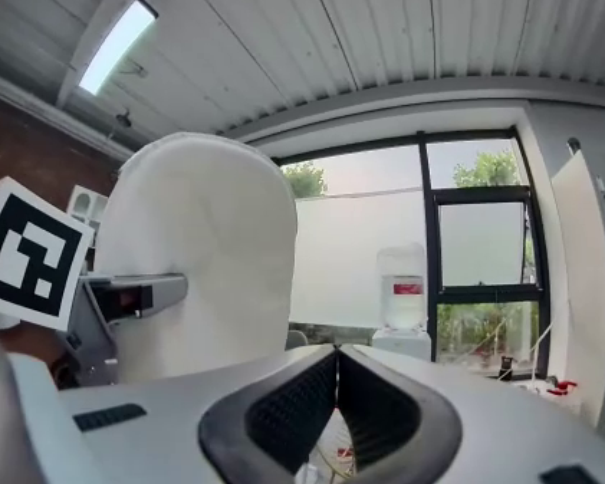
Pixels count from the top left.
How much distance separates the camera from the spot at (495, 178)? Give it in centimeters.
about 137.3 centimeters
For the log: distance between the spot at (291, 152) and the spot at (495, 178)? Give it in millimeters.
about 2116 millimeters
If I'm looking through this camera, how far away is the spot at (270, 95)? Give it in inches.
about 77.6 inches
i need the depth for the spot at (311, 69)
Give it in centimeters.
about 160.7 centimeters
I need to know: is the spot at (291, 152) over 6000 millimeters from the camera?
no
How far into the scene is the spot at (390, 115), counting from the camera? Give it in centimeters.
about 163.2 centimeters
